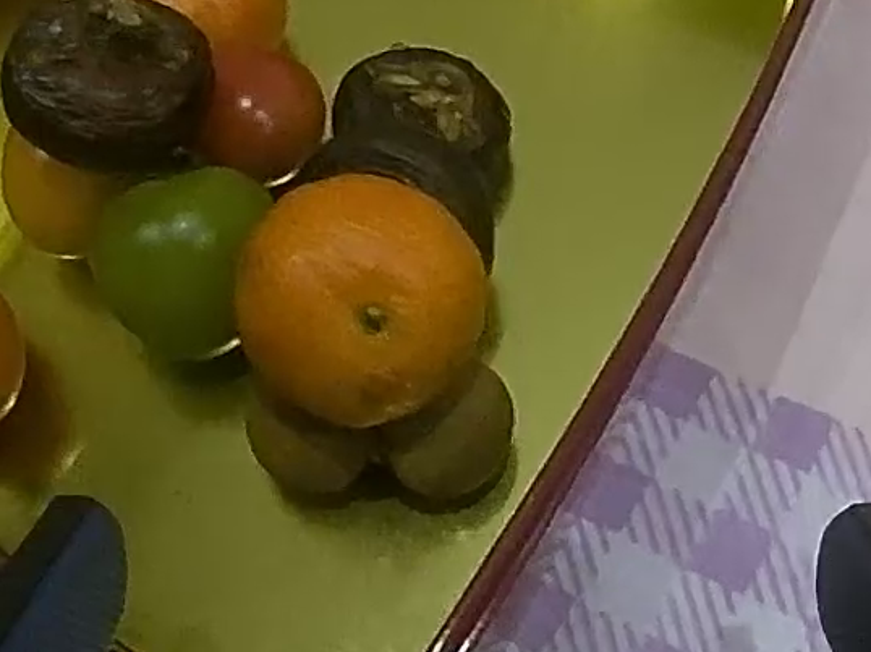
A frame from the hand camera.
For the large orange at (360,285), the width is 3.8 cm.
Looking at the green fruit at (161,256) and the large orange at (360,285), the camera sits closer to the large orange.
